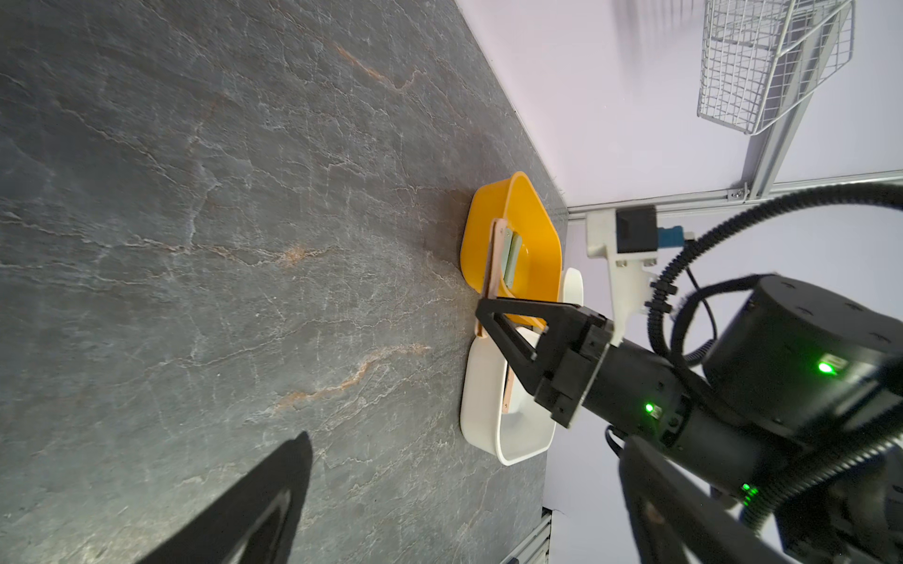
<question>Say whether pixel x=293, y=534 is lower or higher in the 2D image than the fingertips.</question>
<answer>lower</answer>
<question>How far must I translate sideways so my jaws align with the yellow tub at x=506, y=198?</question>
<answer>right by 6.2 cm</answer>
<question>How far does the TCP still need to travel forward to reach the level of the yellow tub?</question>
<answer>about 32.4 cm</answer>
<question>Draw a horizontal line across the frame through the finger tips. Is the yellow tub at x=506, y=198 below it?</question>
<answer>no</answer>
